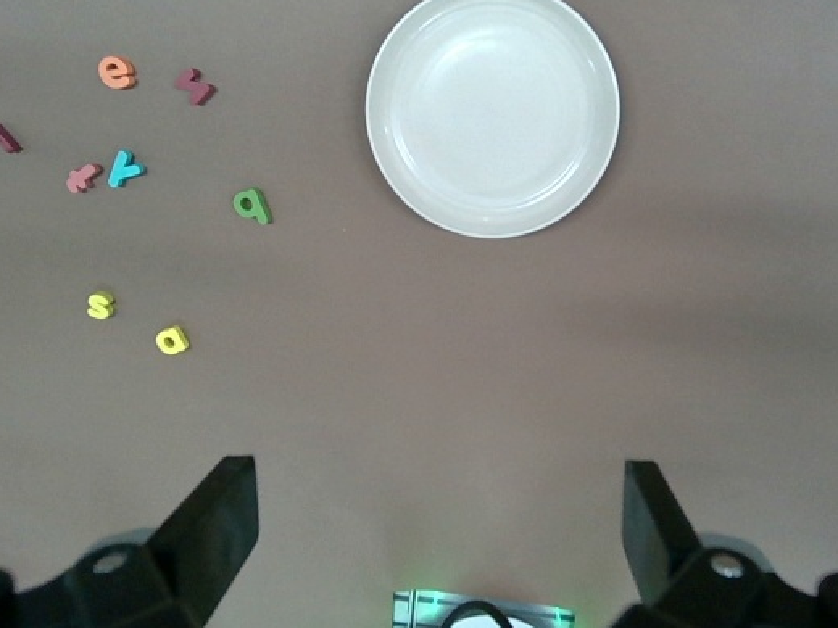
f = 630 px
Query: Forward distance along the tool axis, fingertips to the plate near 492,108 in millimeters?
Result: 359
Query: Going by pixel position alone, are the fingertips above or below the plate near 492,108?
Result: below
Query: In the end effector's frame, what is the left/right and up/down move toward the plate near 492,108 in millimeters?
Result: right by 18, up by 131
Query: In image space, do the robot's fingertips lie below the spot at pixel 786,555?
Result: no
